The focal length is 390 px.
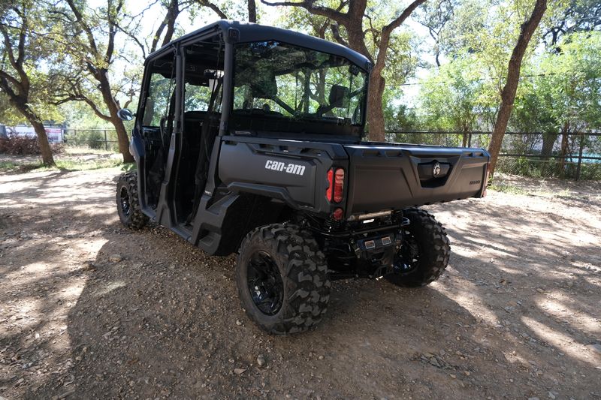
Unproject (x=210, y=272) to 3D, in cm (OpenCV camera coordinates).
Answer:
(-91, 74, 392)

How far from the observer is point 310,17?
1315cm

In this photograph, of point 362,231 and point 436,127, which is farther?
point 436,127

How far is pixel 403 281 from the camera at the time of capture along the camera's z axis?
3.71 m

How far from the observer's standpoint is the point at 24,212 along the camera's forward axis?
6.15 metres

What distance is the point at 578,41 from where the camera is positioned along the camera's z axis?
42.2 ft

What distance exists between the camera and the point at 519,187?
10938 mm

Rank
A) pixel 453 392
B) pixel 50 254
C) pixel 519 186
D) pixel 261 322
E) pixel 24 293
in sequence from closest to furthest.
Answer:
pixel 453 392, pixel 261 322, pixel 24 293, pixel 50 254, pixel 519 186

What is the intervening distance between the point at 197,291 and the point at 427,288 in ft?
7.22

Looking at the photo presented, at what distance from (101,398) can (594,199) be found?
11004mm

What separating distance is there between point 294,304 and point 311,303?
0.11 meters

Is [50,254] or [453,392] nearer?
[453,392]

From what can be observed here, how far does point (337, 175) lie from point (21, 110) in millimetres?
16685

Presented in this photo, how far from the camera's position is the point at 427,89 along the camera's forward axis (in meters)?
16.3

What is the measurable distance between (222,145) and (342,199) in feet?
4.30

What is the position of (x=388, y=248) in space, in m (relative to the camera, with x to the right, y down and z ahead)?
(0.69, 0.38, 3.05)

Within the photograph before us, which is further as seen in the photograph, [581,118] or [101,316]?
[581,118]

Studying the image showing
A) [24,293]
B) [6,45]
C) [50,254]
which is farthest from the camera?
[6,45]

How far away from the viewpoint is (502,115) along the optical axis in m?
9.93

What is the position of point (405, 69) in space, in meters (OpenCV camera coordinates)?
(5.30, -6.61, 19.48)

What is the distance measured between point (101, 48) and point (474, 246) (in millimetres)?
15847

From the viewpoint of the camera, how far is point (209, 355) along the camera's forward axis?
2.61 meters

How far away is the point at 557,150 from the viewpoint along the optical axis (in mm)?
13281
